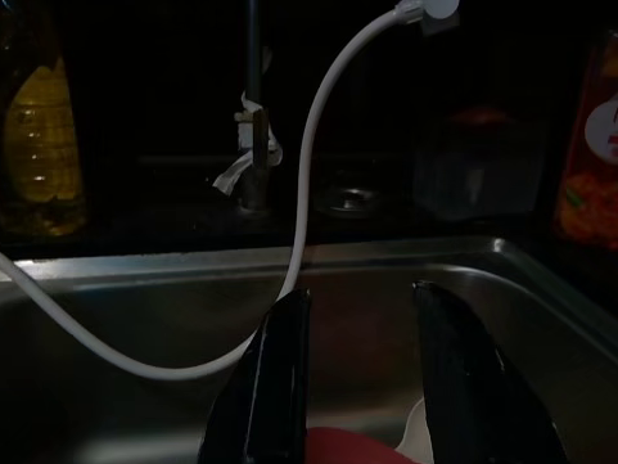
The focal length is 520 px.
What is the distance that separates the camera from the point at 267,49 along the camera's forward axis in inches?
19.24

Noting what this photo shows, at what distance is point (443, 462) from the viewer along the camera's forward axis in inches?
3.14

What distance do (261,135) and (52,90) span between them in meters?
0.183

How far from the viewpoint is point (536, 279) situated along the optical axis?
18.93 inches

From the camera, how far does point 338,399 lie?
539 mm

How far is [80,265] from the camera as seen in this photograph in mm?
464

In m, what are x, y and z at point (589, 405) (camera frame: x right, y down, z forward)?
(0.216, 0.134, 0.395)

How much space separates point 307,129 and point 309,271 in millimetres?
136

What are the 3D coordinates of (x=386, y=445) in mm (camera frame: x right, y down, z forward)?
(77, 214, 520)

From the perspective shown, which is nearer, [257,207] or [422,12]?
[422,12]

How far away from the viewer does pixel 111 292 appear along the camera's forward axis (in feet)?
1.520

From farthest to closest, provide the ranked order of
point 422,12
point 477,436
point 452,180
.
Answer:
point 452,180
point 422,12
point 477,436

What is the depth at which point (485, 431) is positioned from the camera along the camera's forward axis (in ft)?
0.225

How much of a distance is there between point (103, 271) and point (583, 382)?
41.3cm

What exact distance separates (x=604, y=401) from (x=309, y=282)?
261 millimetres

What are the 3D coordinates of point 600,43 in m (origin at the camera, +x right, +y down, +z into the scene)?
(0.249, -0.161, 0.433)

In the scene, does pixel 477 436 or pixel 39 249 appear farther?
pixel 39 249

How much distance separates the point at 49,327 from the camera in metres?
0.442

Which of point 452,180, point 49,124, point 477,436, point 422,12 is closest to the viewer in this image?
point 477,436

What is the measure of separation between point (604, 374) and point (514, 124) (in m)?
0.255

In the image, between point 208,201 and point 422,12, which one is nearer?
point 422,12

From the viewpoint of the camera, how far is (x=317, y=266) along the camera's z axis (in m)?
0.499

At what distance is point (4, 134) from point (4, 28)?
0.095 meters
